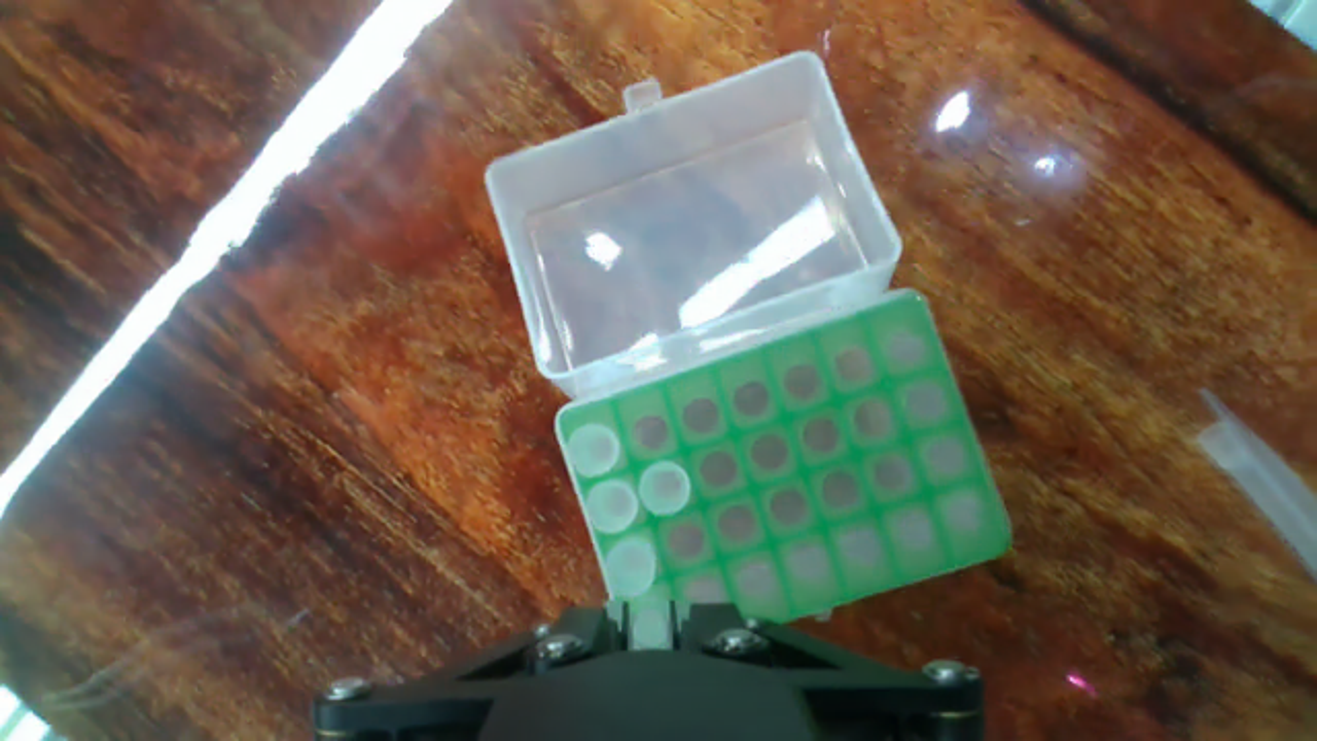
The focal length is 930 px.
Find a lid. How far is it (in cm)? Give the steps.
Pixel: (696, 227)
Endpoints: (516, 277), (856, 159)
Apparent size = sqrt((856 - 516)^2 + (277 - 159)^2) = 360 px
True size: about 15.9 cm
Depth = focal length * true size / apparent size = 930 * 15.9 / 360 = 41.1 cm
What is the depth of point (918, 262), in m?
0.425
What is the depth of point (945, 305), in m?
0.424
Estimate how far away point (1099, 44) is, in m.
0.422
